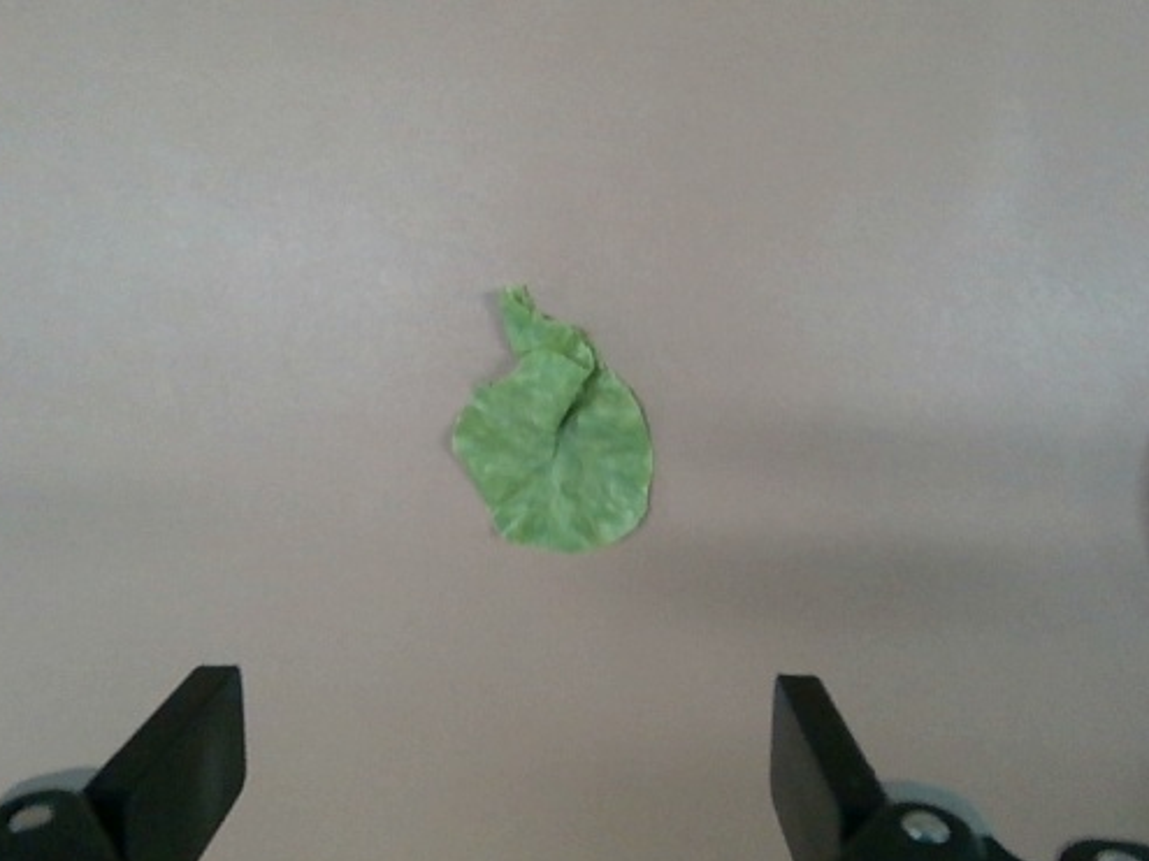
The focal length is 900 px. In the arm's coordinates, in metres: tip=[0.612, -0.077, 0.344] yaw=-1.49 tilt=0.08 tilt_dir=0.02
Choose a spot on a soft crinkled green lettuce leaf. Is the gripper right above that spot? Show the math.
Soft crinkled green lettuce leaf: pixel (551, 439)
Where the gripper would land: (547, 484)
Gap right in the picture ≈ 0.003 m
Gap up in the picture ≈ 0.025 m
Picture right, in the arm's axes = (cos(yaw), sin(yaw)) = (cos(-1.49), sin(-1.49)) = (0.081, -0.997)
Picture up, in the arm's axes = (-sin(yaw), cos(yaw)) = (0.997, 0.081)
Move = gap right × picture right + gap up × picture up = 0.003 × (0.081, -0.997) + 0.025 × (0.997, 0.081) = (0.025, -0.001) m
Target = tip + move = (0.612, -0.077) + (0.025, -0.001) = (0.637, -0.078) m
Distance to move = √(0.025² + (-0.001)²) = 0.025 m
Lined up (within 0.02 m)? 0.025 ≥ 0.02, so no
